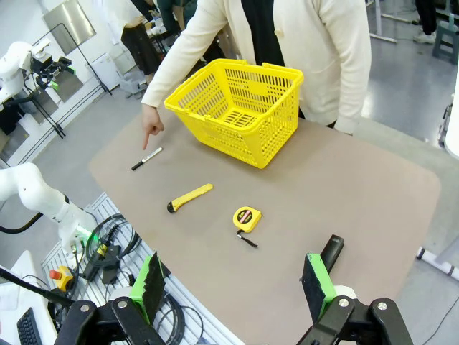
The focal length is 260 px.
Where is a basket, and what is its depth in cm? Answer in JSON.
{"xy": [238, 106], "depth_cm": 90.8}
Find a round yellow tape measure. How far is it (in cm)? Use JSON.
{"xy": [246, 217], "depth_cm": 62.5}
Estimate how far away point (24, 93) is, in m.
3.040
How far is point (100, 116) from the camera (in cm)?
345.3
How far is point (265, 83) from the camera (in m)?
0.736
